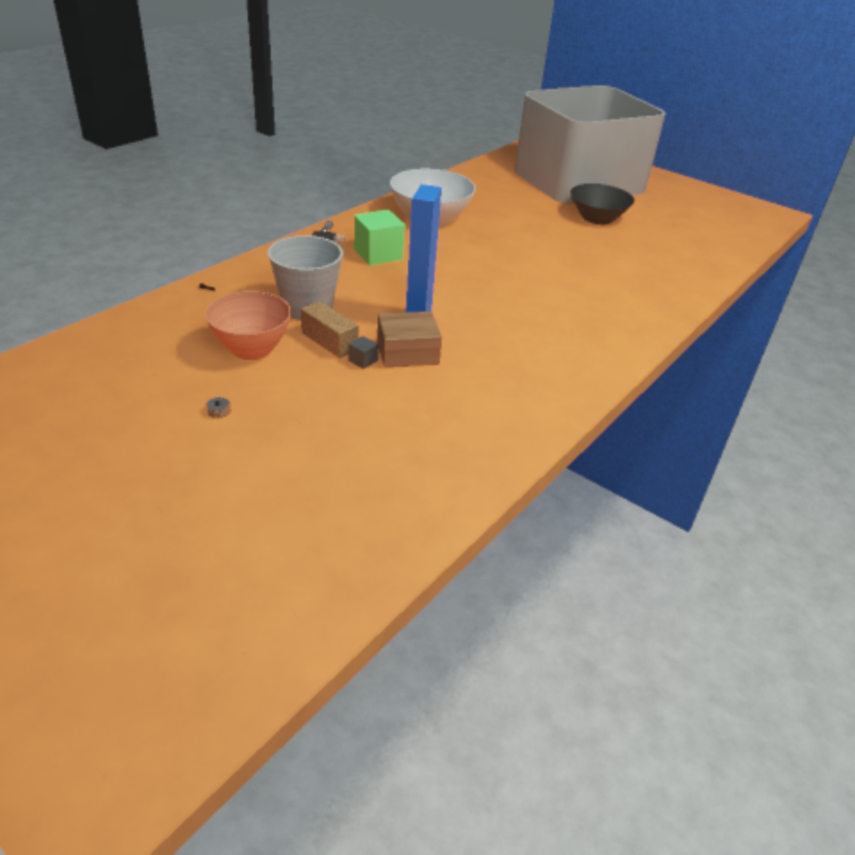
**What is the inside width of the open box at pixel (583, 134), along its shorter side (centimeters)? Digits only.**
17

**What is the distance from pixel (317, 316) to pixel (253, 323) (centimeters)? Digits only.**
8

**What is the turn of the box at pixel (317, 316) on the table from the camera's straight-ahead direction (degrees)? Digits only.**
49

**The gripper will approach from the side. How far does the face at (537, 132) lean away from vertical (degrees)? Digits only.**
0

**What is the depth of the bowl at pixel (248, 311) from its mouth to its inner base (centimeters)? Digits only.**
5

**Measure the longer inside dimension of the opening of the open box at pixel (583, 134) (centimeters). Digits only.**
18

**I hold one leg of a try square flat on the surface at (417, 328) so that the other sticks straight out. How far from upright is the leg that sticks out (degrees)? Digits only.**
1

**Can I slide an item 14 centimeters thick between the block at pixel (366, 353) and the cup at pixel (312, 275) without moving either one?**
no

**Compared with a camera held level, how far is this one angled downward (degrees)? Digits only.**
39

